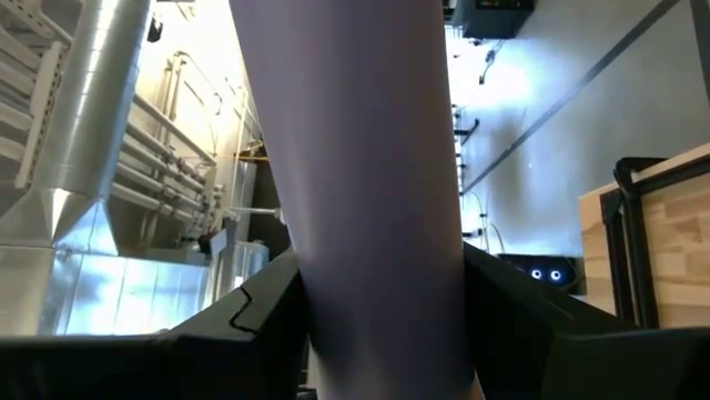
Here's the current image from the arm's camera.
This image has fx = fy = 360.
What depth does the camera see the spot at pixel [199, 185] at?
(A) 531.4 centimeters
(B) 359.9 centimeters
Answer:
(B) 359.9 centimeters
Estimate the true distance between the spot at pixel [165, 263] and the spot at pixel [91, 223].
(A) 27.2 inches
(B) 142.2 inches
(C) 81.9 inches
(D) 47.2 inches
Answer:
(A) 27.2 inches
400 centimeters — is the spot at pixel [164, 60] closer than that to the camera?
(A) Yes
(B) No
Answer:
(A) Yes
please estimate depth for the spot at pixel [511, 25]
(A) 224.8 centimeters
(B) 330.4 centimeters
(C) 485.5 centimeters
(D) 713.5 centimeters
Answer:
(B) 330.4 centimeters
